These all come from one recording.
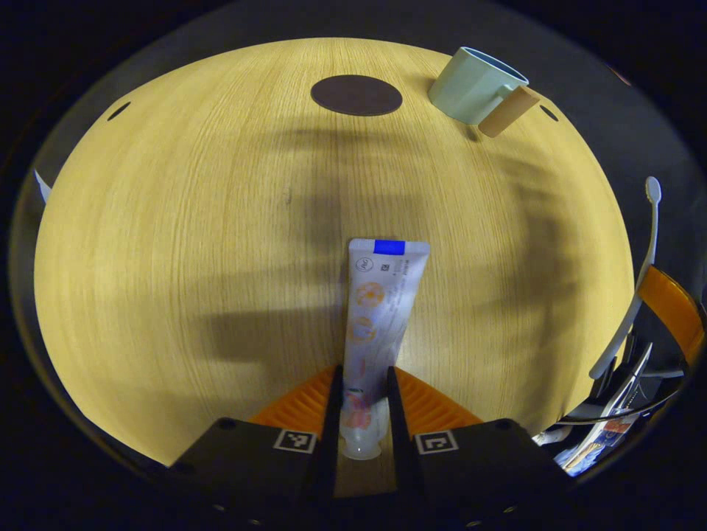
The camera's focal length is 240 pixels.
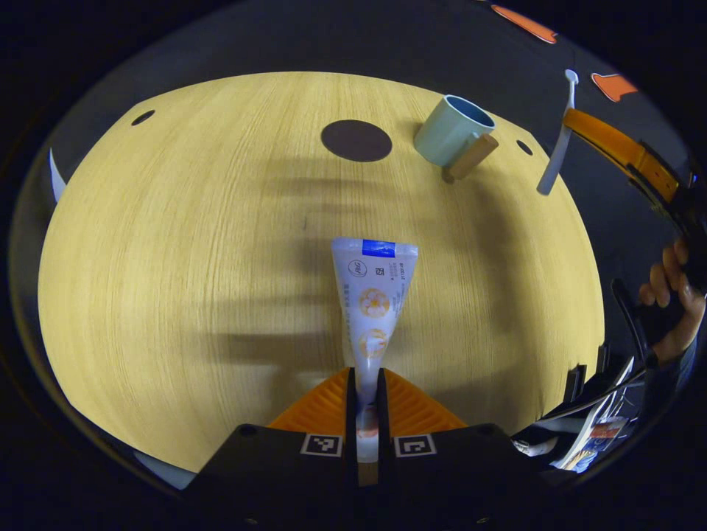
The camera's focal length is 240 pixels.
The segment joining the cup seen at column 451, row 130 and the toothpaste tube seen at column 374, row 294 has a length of 268 millimetres.
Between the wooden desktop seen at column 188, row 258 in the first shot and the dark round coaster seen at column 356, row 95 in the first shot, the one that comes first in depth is the wooden desktop.
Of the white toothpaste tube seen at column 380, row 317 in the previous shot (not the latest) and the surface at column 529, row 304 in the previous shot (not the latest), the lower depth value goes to the white toothpaste tube seen at column 380, row 317 in the previous shot (not the latest).
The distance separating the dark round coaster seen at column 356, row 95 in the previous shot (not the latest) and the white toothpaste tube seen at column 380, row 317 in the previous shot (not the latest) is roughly 250 millimetres.
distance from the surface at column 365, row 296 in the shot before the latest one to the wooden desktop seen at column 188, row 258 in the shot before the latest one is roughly 133 millimetres
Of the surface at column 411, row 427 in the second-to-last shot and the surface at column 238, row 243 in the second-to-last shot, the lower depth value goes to the surface at column 411, row 427 in the second-to-last shot.
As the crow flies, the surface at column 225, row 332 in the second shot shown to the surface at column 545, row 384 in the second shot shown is 421 millimetres.
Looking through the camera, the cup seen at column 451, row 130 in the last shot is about 240 millimetres away.
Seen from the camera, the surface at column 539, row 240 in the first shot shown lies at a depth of 184 millimetres.
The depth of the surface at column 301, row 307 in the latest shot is 200 millimetres.
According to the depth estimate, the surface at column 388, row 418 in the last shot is 85 millimetres from the camera.
